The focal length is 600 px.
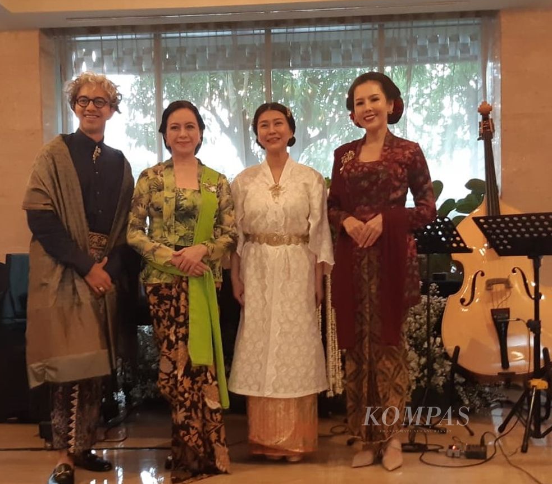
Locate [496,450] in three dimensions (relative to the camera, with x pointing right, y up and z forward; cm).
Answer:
(98, -93, 265)

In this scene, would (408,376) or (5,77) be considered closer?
(408,376)

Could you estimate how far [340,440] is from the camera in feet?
9.38

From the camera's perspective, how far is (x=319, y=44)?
449 centimetres

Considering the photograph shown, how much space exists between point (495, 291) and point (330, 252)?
895mm

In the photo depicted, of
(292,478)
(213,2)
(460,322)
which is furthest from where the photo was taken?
(213,2)

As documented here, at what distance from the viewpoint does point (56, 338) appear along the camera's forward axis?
228cm

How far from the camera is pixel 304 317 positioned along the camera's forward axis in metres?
2.49

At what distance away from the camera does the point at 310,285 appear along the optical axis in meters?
2.51

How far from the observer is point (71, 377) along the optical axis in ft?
7.41

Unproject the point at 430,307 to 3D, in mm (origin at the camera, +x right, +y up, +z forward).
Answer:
(825, -351, 3184)

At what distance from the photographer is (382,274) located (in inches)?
94.5

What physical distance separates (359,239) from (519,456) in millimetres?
1198

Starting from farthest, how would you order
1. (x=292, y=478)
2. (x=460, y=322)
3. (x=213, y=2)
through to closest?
(x=213, y=2) > (x=460, y=322) > (x=292, y=478)

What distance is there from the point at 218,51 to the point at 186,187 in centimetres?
246

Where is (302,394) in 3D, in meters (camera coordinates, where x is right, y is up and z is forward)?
(0.11, -0.63, 2.46)

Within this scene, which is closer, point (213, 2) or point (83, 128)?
point (83, 128)

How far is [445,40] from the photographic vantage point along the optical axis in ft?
14.6

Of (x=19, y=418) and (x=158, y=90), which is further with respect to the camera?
(x=158, y=90)

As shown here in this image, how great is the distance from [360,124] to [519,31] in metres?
2.22

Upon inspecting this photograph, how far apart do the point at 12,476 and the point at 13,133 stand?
101 inches

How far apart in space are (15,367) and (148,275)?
1334 mm

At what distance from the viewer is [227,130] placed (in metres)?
4.50
